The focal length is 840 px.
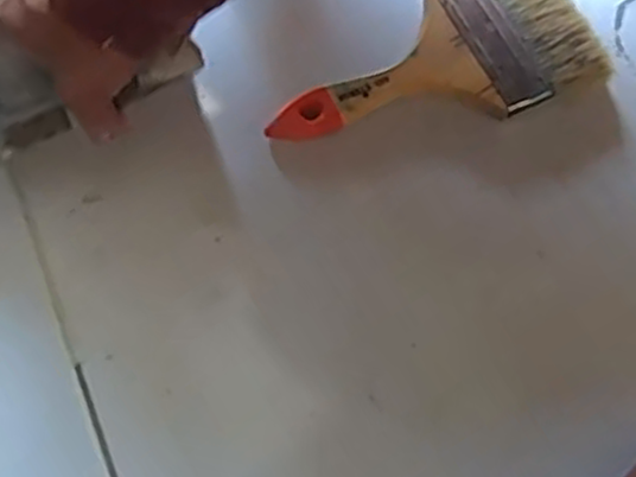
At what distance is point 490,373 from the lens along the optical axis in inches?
18.84

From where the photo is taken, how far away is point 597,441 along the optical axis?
451mm

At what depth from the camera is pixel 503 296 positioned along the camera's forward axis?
0.49m

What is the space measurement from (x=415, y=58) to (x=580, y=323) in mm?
186

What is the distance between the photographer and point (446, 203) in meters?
0.51

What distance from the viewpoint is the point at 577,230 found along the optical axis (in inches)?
19.77

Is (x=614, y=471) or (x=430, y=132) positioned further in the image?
(x=430, y=132)

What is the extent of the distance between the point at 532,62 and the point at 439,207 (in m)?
0.11

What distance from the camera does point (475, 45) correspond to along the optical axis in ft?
1.70

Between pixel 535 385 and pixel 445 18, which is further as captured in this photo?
pixel 445 18

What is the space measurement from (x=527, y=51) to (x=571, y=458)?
24.3cm

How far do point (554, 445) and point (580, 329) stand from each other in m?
0.07

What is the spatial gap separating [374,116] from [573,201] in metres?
0.13

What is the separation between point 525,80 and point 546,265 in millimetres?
115

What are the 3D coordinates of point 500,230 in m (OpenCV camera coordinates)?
(0.110, -0.005, 0.504)

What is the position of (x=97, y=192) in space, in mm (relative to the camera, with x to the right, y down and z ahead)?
(-128, -27, 487)

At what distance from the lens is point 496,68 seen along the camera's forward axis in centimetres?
51.3

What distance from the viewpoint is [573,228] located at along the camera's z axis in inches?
19.78

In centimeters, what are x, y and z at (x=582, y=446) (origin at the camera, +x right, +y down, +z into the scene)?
(14.0, 11.0, 45.1)

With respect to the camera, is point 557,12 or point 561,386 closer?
point 561,386

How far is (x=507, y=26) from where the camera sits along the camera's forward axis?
523mm
